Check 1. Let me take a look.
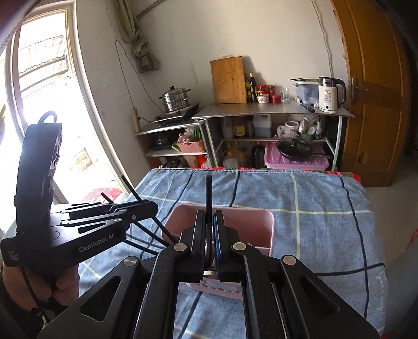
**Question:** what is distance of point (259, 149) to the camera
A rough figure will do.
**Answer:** 59 inches.

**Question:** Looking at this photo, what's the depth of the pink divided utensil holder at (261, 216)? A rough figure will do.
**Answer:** 8 inches.

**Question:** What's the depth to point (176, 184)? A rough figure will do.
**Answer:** 21 inches.

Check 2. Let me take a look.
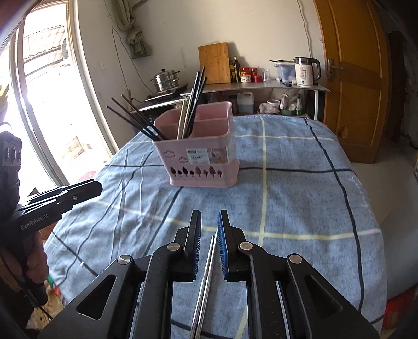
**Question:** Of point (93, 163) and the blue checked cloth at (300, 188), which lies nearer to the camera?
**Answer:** The blue checked cloth at (300, 188).

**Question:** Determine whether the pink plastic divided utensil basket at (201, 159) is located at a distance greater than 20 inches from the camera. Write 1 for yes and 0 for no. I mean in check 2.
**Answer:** 0

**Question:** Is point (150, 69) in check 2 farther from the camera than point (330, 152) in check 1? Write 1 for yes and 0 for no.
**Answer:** 1

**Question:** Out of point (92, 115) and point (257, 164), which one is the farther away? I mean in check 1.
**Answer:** Point (257, 164).

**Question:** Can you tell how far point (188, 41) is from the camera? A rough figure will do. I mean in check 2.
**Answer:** 49 inches.

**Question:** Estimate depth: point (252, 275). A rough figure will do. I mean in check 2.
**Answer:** 2 inches.

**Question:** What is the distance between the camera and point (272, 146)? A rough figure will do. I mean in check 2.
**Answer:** 15 inches.

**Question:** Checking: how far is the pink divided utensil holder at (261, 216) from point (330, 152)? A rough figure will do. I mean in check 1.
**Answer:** 50 inches.

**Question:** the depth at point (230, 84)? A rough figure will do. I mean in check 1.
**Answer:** 50 inches.

